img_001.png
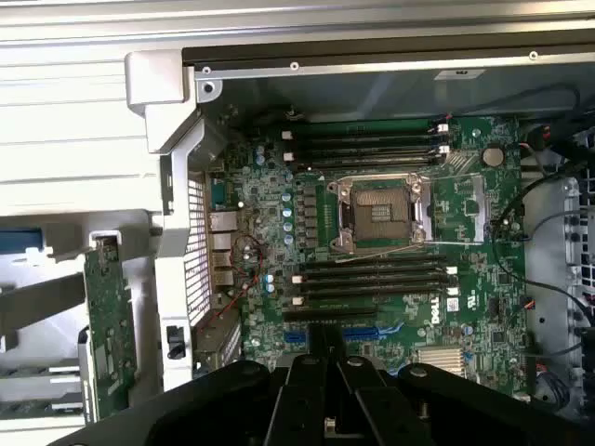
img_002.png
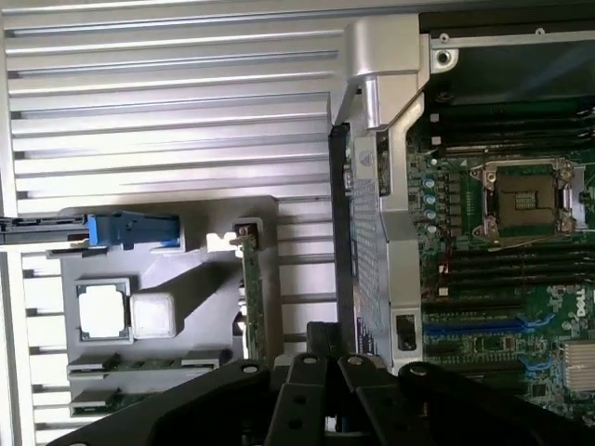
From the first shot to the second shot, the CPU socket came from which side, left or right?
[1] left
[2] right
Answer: 1
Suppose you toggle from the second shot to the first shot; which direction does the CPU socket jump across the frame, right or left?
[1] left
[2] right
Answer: 1
